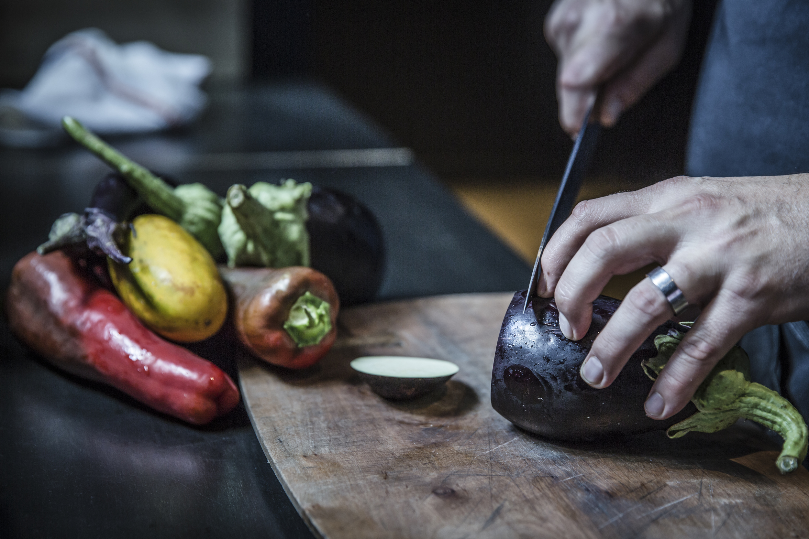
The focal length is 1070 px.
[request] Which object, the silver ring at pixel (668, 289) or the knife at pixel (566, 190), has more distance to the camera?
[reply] The knife.
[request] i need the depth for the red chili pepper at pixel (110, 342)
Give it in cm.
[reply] About 52.5 centimeters.
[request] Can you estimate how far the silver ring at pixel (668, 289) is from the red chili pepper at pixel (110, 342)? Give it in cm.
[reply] About 26.8 centimeters.
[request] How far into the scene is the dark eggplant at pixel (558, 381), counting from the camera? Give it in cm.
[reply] About 47.9 centimeters.
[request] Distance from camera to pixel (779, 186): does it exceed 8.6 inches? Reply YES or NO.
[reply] YES.
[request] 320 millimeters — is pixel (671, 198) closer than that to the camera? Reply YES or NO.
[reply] NO.
